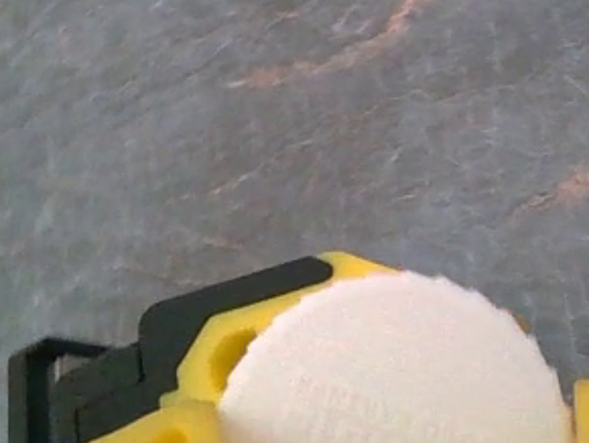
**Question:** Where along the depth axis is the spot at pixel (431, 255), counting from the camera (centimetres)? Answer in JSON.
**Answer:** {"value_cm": 33.3}

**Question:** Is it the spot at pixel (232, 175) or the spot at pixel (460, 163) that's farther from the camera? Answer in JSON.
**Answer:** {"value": "spot at pixel (232, 175)"}

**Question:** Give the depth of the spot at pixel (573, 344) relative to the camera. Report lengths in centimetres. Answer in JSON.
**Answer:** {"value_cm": 29.5}

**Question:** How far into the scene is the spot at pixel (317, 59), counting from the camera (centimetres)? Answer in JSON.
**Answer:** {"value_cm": 37.6}

